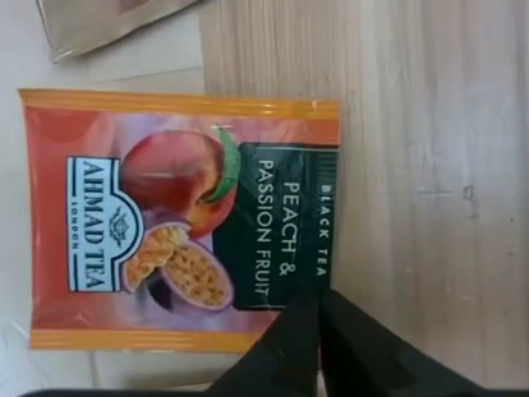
Input: If the gripper were to line up with the orange sachet at 180,218, would it shift left or right?
Output: Left, no doubt.
Input: How far into the scene is the orange sachet at 180,218, counting from the camera? Use m.
Output: Roughly 0.100 m.
